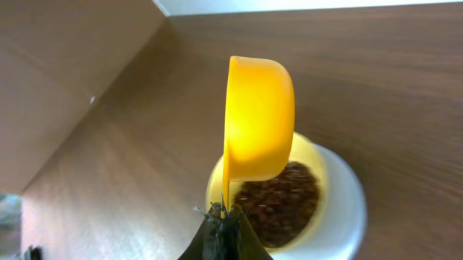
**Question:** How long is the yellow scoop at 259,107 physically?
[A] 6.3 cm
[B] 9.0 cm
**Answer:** [A] 6.3 cm

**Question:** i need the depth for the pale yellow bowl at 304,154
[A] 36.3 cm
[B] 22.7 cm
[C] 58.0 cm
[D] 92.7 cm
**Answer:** [B] 22.7 cm

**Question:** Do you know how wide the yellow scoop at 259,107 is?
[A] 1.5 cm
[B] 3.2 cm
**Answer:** [B] 3.2 cm

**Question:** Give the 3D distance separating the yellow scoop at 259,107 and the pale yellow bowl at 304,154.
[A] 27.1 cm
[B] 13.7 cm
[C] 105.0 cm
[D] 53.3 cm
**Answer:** [B] 13.7 cm

